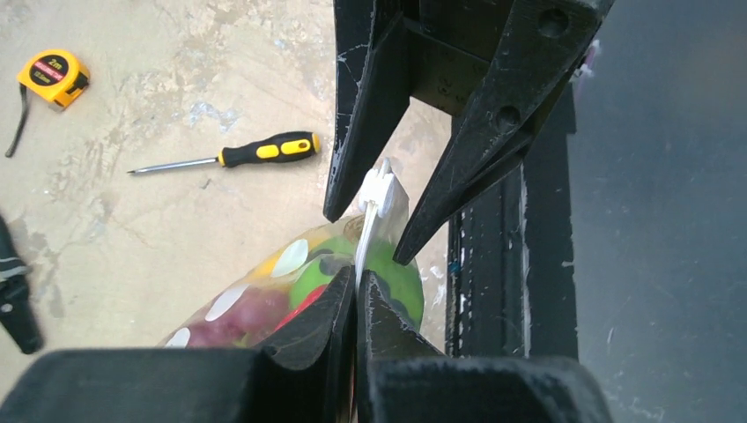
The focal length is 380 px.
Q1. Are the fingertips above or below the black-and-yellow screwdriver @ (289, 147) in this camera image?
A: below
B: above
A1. A

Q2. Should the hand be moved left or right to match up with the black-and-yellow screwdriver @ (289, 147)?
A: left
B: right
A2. A

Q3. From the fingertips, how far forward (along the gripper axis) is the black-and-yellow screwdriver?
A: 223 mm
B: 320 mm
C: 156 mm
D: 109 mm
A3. A

